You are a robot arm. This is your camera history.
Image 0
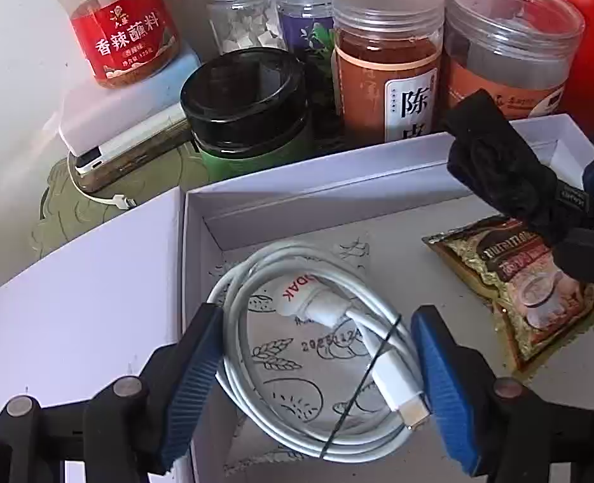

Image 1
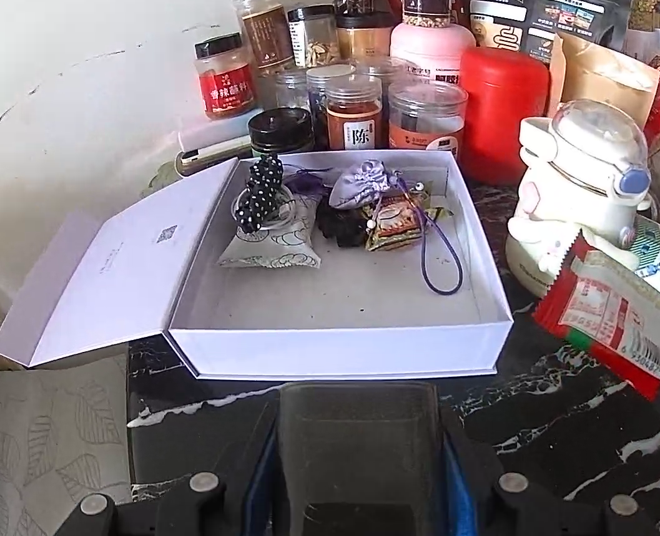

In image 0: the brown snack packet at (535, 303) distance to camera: 15 centimetres.
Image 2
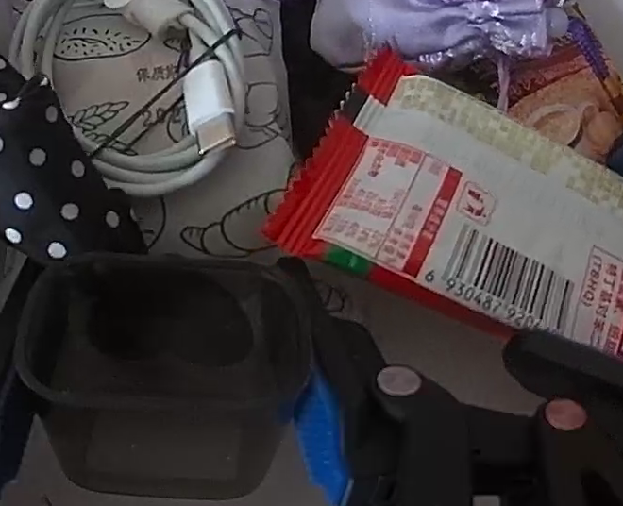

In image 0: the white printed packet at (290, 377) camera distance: 15 centimetres.
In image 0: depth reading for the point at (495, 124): 11 centimetres.
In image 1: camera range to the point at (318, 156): 39 centimetres.
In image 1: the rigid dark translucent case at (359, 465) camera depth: 8 centimetres.
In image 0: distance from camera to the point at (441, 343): 10 centimetres.
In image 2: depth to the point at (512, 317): 11 centimetres.
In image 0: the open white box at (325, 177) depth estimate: 20 centimetres.
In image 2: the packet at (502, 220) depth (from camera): 12 centimetres.
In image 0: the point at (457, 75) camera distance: 20 centimetres.
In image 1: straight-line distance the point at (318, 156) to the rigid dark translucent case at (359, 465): 35 centimetres.
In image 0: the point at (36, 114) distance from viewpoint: 27 centimetres.
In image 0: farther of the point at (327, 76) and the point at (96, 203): The point at (96, 203).
